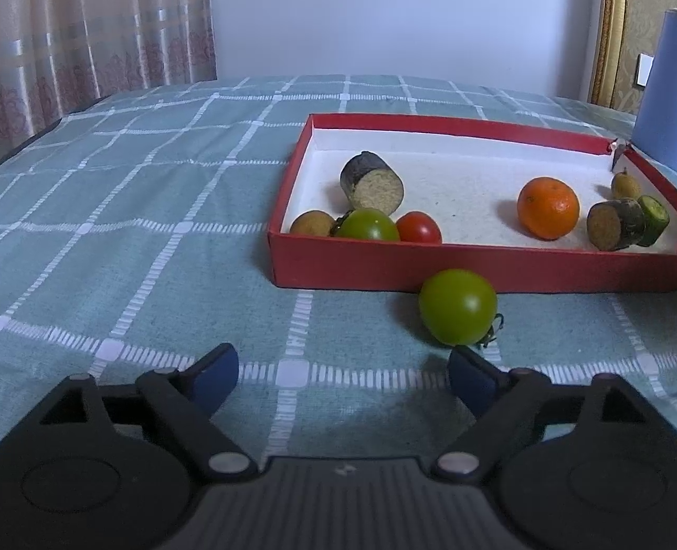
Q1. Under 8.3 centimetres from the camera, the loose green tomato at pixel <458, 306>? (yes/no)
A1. no

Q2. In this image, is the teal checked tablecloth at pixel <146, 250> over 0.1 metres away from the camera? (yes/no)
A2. yes

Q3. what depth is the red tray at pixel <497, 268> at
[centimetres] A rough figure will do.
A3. 18 centimetres

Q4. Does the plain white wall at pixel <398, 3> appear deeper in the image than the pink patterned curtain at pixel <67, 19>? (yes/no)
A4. yes

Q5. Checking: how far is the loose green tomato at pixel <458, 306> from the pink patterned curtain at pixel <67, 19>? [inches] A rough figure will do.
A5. 42 inches

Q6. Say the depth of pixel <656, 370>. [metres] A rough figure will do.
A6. 0.15 metres

